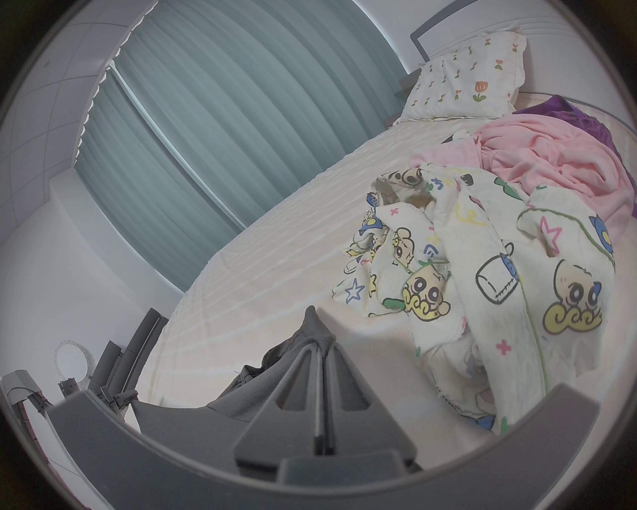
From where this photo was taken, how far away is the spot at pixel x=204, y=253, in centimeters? 164.3 centimeters
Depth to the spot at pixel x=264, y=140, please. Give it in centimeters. 108.1 centimeters
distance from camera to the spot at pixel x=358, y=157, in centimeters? 67.8 centimeters
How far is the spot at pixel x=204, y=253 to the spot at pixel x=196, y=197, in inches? 24.3 inches
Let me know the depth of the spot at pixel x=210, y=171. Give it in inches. 46.3 inches
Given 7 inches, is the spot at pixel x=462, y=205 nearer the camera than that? yep
